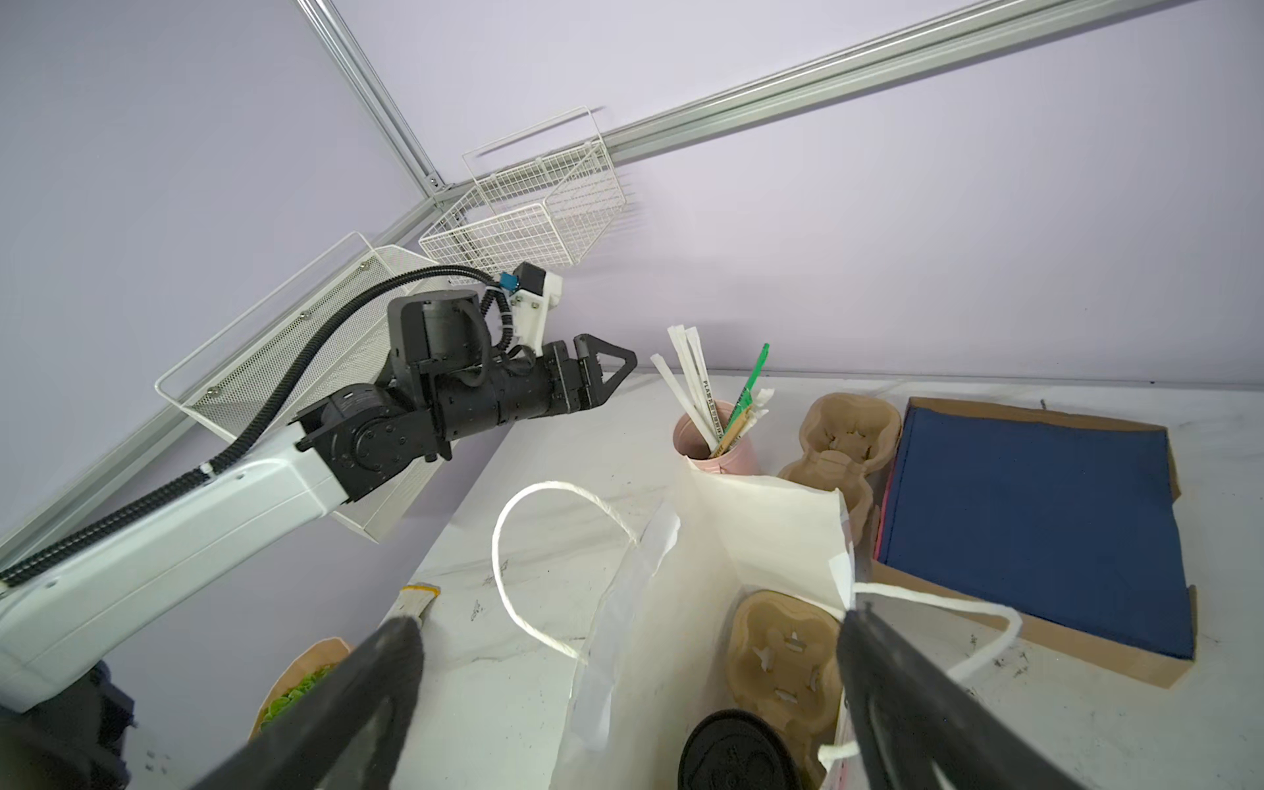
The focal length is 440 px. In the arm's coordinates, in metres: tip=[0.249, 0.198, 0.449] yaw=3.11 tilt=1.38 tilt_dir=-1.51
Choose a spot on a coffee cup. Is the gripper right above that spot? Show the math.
Coffee cup: at (735, 752)
Going straight down, the gripper lands: below the image
Gap right in the image ≈ -0.046 m
Gap up in the image ≈ 0.049 m
Image right, in the arm's axes = (cos(yaw), sin(yaw)) = (cos(3.11), sin(3.11)) = (-1.000, 0.032)
Image up, in the arm's axes = (-sin(yaw), cos(yaw)) = (-0.032, -1.000)
Move = gap right × image right + gap up × image up = -0.046 × (-1.000, 0.032) + 0.049 × (-0.032, -1.000) = (0.044, -0.050) m
Goal = tip + move = (0.249, 0.198) + (0.044, -0.050) = (0.293, 0.148) m
Distance to move = √(0.044² + (-0.050)²) = 0.067 m
Lined up (within 0.02 m)? 0.067 ≥ 0.02, so no
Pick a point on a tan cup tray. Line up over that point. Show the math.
Tan cup tray: at (772, 650)
Going straight down, the gripper lands: below the image
Gap right in the image ≈ -0.016 m
Gap up in the image ≈ 0.147 m
Image right, in the arm's axes = (cos(yaw), sin(yaw)) = (cos(3.11), sin(3.11)) = (-1.000, 0.032)
Image up, in the arm's axes = (-sin(yaw), cos(yaw)) = (-0.032, -1.000)
Move = gap right × image right + gap up × image up = -0.016 × (-1.000, 0.032) + 0.147 × (-0.032, -1.000) = (0.011, -0.148) m
Goal = tip + move = (0.249, 0.198) + (0.011, -0.148) = (0.260, 0.050) m
Distance to move = √(0.011² + (-0.148)²) = 0.148 m
Lined up before the move (within 0.02 m)? 0.148 ≥ 0.02, so no
